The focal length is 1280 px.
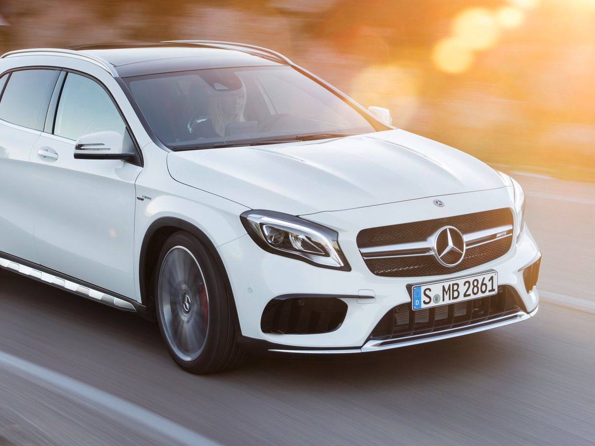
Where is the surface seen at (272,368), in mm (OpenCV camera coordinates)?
(-129, 736, 6517)

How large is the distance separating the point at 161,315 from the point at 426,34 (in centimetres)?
1482

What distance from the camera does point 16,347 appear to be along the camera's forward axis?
7052 mm

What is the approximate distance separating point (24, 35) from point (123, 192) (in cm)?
1992

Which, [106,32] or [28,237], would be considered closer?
[28,237]

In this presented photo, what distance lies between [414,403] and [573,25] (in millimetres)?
14222

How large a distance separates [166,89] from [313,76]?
3.75 feet

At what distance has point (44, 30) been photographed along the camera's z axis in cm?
2557

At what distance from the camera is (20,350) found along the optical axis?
697cm

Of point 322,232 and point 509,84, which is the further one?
point 509,84

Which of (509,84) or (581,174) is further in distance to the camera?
(509,84)

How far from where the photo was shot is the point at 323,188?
6149mm

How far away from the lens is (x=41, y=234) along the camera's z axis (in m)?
7.54

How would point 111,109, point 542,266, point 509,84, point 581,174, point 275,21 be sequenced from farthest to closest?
point 275,21, point 509,84, point 581,174, point 542,266, point 111,109

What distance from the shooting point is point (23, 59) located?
8193mm

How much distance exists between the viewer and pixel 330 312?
5.96 metres

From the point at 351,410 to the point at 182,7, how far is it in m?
19.3

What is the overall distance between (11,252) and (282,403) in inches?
102

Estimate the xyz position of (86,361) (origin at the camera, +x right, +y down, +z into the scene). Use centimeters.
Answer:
(-111, 73, 674)

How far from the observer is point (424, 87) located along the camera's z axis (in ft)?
56.3

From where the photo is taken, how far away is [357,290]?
5911 millimetres

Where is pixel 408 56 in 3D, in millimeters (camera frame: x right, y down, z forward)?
(1774, -2676, 20388)

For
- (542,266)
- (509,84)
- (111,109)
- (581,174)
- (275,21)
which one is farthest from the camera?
(275,21)
